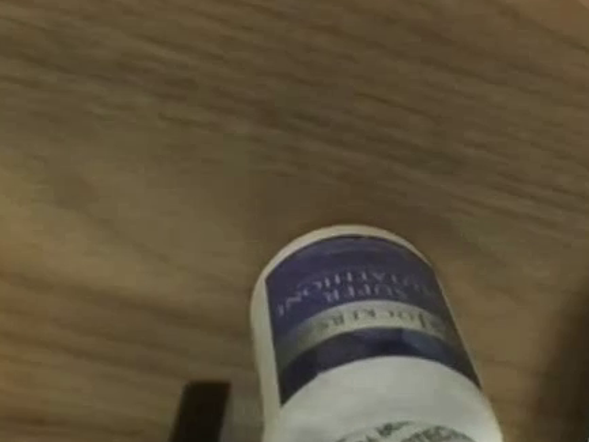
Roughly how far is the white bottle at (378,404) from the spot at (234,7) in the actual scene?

Just about 8.7 centimeters.

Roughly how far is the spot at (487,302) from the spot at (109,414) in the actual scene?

Just about 9.9 centimeters.

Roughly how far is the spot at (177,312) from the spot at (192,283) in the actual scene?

Just about 0.9 centimeters.

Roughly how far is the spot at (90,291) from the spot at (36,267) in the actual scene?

Just about 1.4 centimeters.

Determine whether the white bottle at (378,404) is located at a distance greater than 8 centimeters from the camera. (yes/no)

yes

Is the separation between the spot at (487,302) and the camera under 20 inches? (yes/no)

yes

